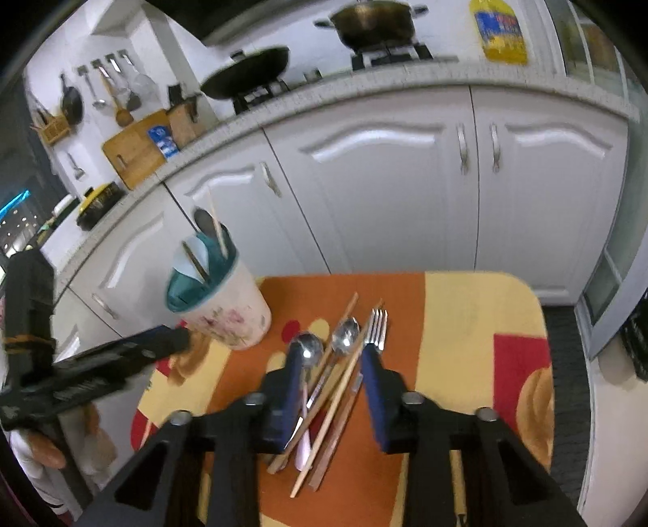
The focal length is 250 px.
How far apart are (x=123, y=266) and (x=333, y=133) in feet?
2.239

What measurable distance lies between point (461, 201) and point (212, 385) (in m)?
0.598

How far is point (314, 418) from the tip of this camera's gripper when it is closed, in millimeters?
152

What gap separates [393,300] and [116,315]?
29.27 inches

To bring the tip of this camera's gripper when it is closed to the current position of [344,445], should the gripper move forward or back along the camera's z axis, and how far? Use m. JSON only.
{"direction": "forward", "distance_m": 0.082}

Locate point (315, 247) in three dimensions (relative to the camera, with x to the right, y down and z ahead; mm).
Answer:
(-33, -120, 738)

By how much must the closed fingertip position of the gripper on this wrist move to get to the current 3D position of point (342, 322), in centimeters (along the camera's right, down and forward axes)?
(1.9, 0.7, 18.0)

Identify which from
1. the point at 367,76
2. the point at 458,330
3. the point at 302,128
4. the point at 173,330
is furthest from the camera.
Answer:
the point at 302,128

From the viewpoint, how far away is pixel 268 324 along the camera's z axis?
0.350 m

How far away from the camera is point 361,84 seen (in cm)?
33.3

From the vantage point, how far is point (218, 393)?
29.9cm

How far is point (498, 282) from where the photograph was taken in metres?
0.265

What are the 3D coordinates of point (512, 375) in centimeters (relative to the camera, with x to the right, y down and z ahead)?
(19.0, 9.0, 19.1)

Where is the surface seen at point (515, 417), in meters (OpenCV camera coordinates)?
(0.181, 0.124, 0.163)

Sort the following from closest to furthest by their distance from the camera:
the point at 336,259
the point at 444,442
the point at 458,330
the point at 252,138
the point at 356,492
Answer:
the point at 444,442 < the point at 356,492 < the point at 458,330 < the point at 252,138 < the point at 336,259

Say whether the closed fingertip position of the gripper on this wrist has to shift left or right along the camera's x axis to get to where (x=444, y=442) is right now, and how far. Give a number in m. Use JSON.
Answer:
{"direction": "right", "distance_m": 0.033}

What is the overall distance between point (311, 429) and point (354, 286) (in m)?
0.197

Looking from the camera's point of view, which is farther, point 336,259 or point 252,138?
point 336,259

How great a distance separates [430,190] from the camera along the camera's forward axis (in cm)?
48.6

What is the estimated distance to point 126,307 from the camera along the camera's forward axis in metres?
0.574

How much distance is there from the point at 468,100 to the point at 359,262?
529 millimetres

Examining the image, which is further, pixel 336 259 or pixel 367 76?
pixel 336 259

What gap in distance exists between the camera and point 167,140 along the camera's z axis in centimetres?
80.7

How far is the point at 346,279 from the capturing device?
360 mm

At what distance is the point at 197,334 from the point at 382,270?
1.757 feet

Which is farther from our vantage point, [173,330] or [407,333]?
[407,333]

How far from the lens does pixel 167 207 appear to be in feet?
2.285
